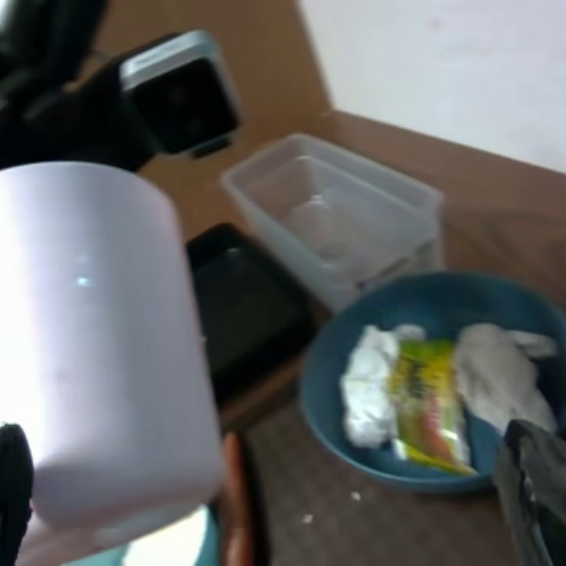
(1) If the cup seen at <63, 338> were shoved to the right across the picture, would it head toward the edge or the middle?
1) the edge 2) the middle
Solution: 2
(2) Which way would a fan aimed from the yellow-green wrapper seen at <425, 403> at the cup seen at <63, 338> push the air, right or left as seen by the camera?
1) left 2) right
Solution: 1
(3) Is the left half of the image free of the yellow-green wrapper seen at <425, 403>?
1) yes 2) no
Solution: 1
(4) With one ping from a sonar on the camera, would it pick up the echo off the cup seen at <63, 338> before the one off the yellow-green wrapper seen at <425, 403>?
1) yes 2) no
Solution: 1
